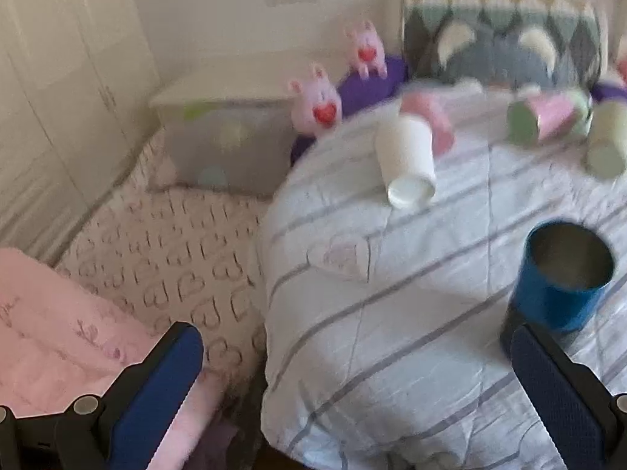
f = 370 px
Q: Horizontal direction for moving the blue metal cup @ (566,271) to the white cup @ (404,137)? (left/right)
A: Left
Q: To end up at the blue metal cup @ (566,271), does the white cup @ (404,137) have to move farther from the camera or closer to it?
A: Closer
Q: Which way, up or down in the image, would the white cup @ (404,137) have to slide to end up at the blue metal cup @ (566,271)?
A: Down
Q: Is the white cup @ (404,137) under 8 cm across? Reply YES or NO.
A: YES
